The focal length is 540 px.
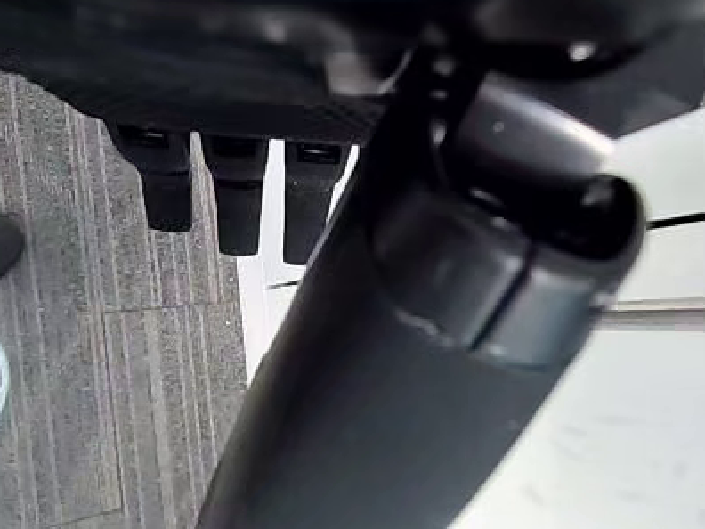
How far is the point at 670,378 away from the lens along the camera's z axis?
0.623 feet

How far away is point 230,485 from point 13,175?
1.941ft

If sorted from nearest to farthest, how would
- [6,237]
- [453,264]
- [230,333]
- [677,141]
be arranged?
1. [453,264]
2. [677,141]
3. [6,237]
4. [230,333]

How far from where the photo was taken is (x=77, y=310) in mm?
566

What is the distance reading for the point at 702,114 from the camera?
0.545ft

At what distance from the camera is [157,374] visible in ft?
1.973

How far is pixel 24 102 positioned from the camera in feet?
1.805

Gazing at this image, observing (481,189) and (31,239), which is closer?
(481,189)

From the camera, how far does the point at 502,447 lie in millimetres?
61

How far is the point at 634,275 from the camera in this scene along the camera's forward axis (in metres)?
0.194

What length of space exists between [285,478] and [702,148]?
165 mm

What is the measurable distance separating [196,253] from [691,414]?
539 mm

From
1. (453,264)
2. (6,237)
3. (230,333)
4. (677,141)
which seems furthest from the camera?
(230,333)

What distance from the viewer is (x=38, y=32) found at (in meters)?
0.051

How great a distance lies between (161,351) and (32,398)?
0.134m

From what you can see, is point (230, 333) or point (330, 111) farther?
point (230, 333)

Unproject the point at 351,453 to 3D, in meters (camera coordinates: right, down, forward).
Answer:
(0.000, 0.021, 0.060)

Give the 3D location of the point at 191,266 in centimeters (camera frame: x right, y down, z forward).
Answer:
(-19.1, 0.2, 62.6)

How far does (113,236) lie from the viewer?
23.09 inches

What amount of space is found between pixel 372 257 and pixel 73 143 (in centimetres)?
61.4

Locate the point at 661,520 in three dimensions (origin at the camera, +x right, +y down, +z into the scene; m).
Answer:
(0.111, 0.092, 0.199)

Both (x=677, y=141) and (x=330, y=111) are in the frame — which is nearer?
(x=330, y=111)

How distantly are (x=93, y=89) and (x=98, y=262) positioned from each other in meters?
0.568
